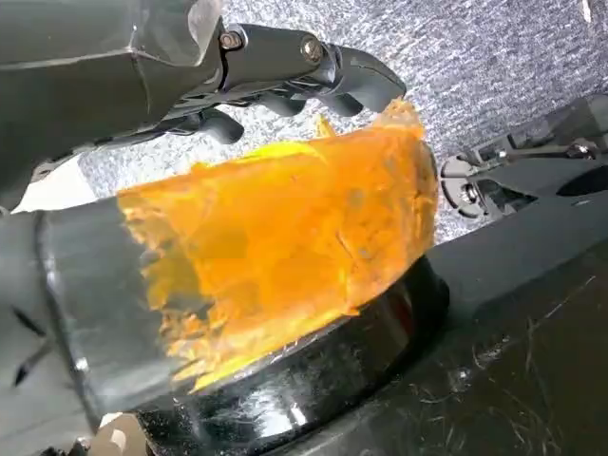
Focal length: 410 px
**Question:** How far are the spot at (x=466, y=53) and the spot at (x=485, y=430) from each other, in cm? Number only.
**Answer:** 53.1

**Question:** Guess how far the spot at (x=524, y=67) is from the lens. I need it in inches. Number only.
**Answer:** 19.3

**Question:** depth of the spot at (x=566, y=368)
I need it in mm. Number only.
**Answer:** 103

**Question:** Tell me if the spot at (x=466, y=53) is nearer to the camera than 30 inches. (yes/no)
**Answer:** yes

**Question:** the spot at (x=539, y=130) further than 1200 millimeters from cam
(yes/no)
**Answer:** no

